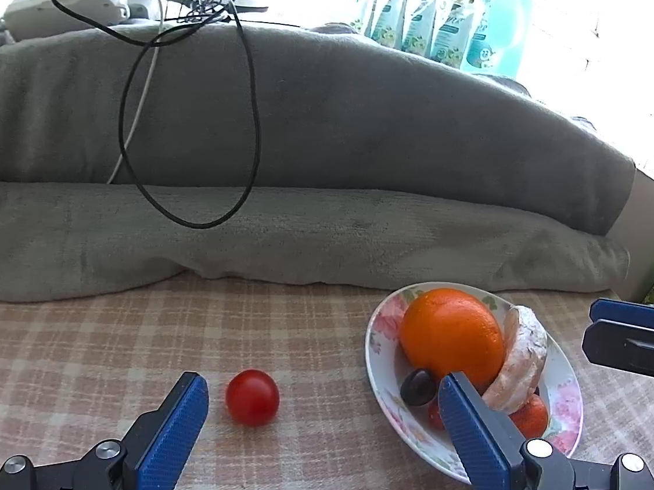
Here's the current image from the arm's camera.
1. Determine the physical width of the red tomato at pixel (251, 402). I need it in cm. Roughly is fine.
3 cm.
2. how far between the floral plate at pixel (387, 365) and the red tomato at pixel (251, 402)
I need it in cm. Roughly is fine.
9 cm.
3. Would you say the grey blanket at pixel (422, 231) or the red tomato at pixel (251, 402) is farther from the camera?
The grey blanket.
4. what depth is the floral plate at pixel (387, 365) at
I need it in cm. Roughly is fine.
23 cm.
